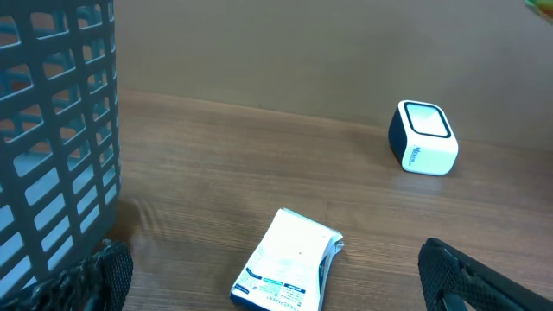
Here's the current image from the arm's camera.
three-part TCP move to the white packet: right 0.4 centimeters, down 13.8 centimeters, forward 10.5 centimeters
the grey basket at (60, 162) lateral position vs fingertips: left 14.6 centimeters
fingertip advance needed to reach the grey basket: 9.6 centimeters
